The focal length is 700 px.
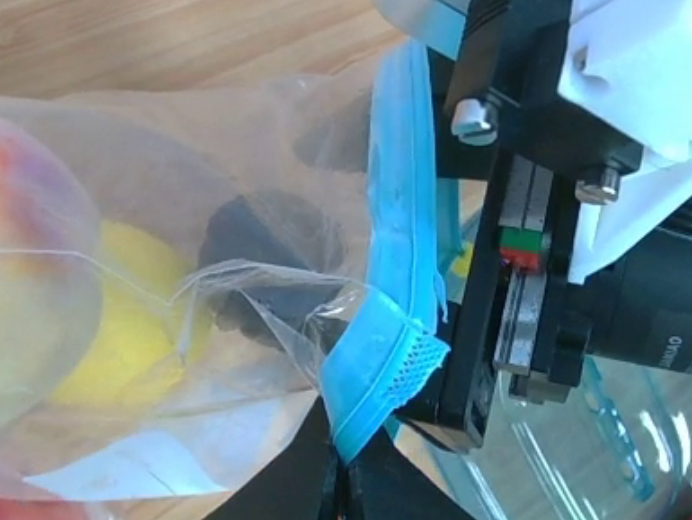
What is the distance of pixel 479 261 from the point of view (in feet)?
0.423

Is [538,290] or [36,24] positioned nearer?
[538,290]

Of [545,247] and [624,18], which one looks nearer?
[624,18]

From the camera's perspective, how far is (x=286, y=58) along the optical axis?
12.42 inches

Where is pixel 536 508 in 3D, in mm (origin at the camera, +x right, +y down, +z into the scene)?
(108, 140, 387)

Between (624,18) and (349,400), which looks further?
(349,400)

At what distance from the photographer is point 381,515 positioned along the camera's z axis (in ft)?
0.263

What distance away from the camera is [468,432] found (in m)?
0.129

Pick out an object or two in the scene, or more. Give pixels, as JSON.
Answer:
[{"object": "lemon", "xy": [130, 340]}, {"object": "dark plum", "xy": [256, 233]}]

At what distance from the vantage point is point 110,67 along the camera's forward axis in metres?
0.284

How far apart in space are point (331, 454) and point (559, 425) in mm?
318

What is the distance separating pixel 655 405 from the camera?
42.2 cm

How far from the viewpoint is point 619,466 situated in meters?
0.412

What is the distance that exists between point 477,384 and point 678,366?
0.056 m

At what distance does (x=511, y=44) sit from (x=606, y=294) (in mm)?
77

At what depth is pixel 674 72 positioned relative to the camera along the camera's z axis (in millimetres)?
74

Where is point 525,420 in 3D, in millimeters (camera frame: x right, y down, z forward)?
(99, 88, 380)

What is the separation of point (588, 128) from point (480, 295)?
0.154 feet
